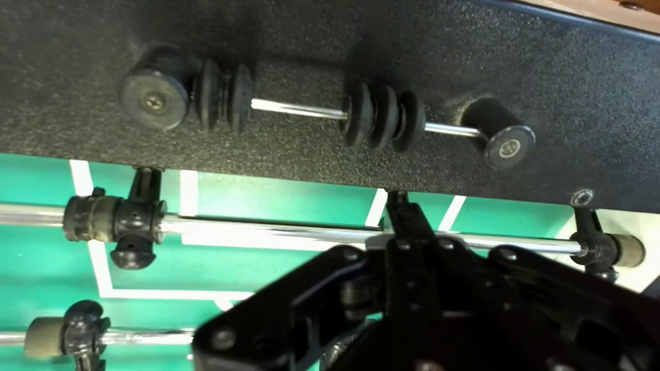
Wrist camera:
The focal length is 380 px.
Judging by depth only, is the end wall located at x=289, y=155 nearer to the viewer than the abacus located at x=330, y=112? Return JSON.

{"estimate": false}

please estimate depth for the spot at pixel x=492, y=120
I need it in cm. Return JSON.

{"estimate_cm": 19.0}

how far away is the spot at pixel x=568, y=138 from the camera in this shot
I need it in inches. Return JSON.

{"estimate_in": 9.1}

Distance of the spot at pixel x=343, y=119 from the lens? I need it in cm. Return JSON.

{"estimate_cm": 17.8}

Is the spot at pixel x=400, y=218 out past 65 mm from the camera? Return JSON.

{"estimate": true}

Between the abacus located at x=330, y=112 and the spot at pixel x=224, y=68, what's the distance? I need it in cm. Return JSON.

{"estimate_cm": 5.3}

